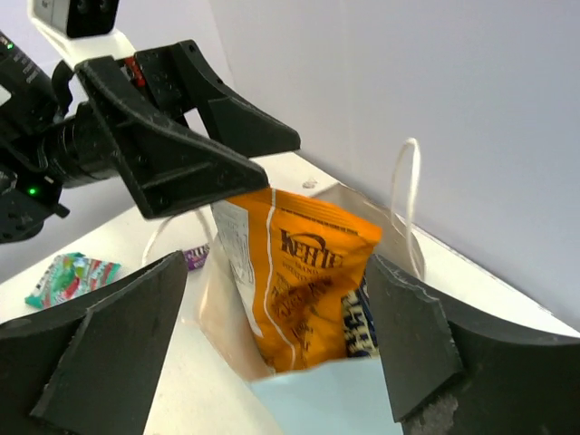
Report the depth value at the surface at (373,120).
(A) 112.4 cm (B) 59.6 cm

B

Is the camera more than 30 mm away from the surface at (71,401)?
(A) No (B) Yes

B

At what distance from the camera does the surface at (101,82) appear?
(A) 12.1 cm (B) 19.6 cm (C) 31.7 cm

B

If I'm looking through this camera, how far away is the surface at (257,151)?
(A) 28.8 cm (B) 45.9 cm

A

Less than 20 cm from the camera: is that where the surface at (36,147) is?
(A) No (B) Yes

A

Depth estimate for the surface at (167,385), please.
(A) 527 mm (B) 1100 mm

A

